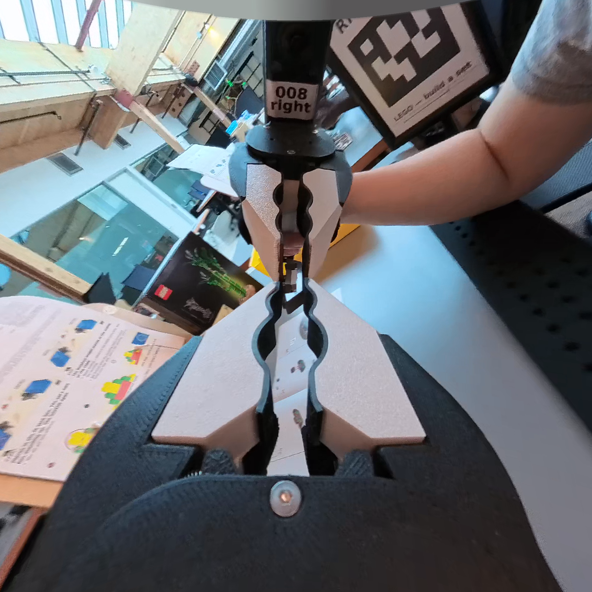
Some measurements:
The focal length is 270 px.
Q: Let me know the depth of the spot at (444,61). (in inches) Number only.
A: 21.7
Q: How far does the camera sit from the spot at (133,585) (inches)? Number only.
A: 1.5
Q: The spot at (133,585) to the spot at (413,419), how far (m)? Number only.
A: 0.061
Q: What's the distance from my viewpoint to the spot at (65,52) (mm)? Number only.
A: 4729
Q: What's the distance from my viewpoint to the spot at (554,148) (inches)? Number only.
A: 11.5
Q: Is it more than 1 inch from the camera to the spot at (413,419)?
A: Yes
